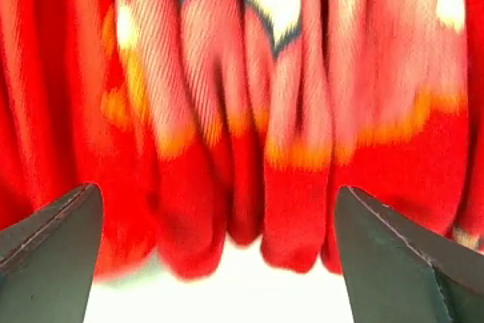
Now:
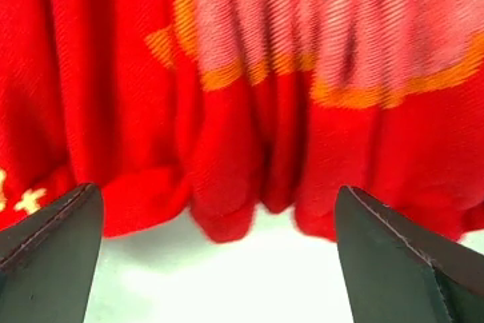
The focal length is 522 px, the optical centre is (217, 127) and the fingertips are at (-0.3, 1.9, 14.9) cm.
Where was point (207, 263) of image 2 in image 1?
[174, 302]
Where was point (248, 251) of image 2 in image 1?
[214, 290]
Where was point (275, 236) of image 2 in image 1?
[237, 277]
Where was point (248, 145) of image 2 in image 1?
[210, 192]
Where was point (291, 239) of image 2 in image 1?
[253, 279]
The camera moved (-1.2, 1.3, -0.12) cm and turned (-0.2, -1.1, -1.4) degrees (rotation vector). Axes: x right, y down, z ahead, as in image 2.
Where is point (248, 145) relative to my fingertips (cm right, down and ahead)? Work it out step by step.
Same point in image 1: (210, 192)
Lens distortion: small
Without the rotation = (210, 192) rotated by (0.2, 1.1, 1.4) degrees = (218, 190)
Disparity in y = 190 - 145 = 45 px
Pixels from centre = 190 - 127 = 63 px
Depth = (focal length * move down - pixels from centre * move ahead) / disparity = (522 * 1.3 - 63 * (-0.12)) / 45 = (678.6 - (-7.56)) / 45 = 686.16 / 45 = 15.2 cm
Right of the camera = (x - centre x) * depth / focal length = (248 - 217) * 15.2 / 522 = 0.9 cm
Down from the camera = (y - centre y) * depth / focal length = (145 - 127) * 15.2 / 522 = 0.5 cm
From the fingertips = (right, down, depth) - fingertips = (0.9, 0.5, 15.2) - (-0.3, 1.9, 14.9) = (1.2, -1.4, 0.3) cm
Is that point where the fingertips would close? maybe
